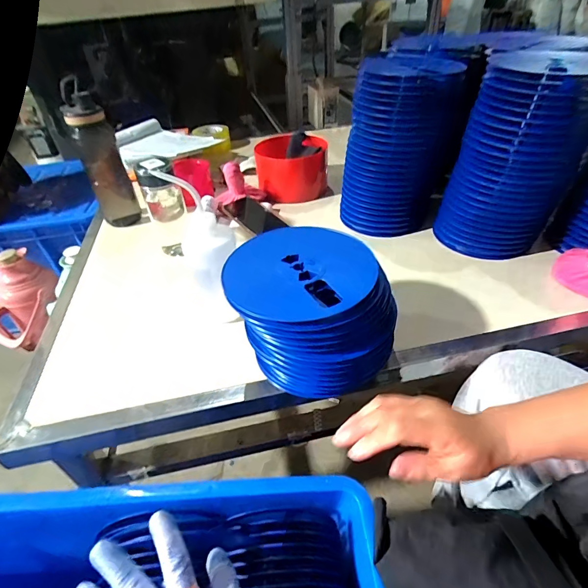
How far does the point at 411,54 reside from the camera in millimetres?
661

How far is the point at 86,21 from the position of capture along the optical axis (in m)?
1.239

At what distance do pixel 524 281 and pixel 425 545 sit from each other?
41.8 centimetres

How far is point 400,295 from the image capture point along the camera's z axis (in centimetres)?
56.6

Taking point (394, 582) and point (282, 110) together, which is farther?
point (282, 110)

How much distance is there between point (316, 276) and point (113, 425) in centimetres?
29.6

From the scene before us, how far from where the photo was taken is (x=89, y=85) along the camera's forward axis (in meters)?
1.456

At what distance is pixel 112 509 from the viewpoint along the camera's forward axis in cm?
40.0

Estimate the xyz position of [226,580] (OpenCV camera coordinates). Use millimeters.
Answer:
(-62, 264, 336)

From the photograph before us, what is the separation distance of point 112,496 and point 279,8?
5.776ft

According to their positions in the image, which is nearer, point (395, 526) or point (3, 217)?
point (395, 526)

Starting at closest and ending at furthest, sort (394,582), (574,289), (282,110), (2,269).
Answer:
(394,582), (574,289), (2,269), (282,110)

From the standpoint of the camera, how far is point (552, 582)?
1.087ft

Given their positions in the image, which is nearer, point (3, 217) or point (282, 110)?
point (3, 217)

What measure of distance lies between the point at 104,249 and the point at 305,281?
575 millimetres

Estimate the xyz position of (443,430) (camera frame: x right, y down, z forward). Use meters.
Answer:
(0.126, 0.115, 0.307)

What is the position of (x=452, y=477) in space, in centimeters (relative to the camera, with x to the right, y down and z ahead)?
(13.3, 15.3, 30.5)

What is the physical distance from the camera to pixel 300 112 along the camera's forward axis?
167.4 centimetres

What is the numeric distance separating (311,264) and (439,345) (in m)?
0.222

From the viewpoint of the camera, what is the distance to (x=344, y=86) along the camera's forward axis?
4.660ft

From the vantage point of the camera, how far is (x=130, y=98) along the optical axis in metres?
1.479

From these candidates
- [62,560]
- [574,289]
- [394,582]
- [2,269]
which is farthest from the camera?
[2,269]

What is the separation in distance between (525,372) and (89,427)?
522mm
